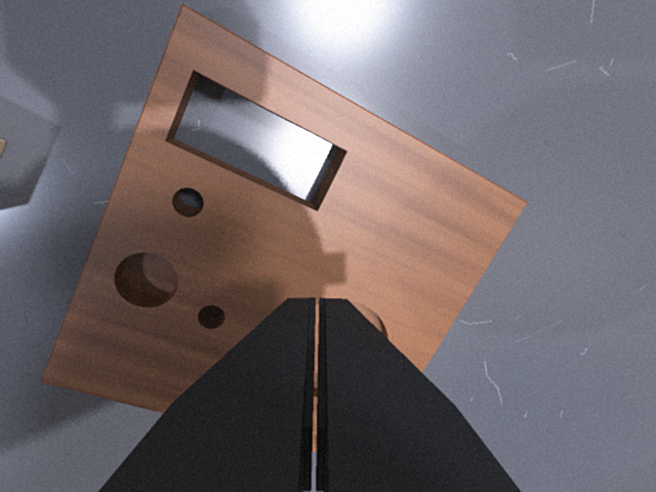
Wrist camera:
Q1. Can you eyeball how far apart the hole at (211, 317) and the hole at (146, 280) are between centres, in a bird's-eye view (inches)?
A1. ~0.9 in

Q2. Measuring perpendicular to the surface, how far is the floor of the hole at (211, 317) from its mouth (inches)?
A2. ~0.3 in

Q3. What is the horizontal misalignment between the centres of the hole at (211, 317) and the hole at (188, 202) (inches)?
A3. ~1.5 in

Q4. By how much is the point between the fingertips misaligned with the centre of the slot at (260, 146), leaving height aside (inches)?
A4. ~1.4 in

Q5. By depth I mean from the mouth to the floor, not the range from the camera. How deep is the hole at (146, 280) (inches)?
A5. ~0.3 in

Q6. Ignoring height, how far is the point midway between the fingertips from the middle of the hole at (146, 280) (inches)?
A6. ~1.8 in

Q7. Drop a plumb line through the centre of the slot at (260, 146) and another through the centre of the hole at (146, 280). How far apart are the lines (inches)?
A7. ~2.1 in

